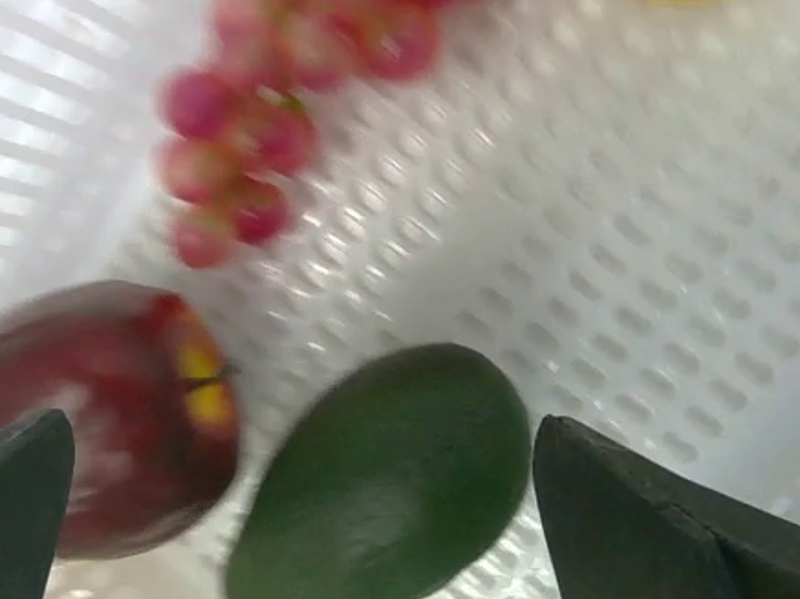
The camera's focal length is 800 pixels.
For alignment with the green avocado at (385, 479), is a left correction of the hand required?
no
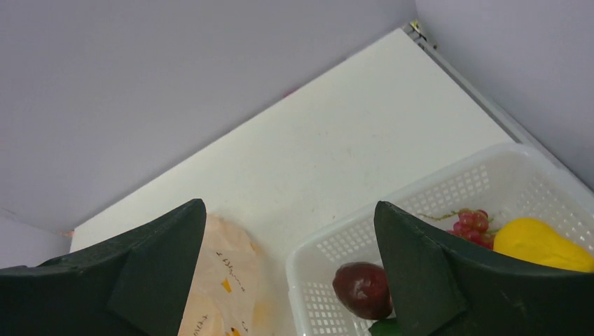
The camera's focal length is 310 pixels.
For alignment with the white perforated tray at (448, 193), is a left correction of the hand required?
no
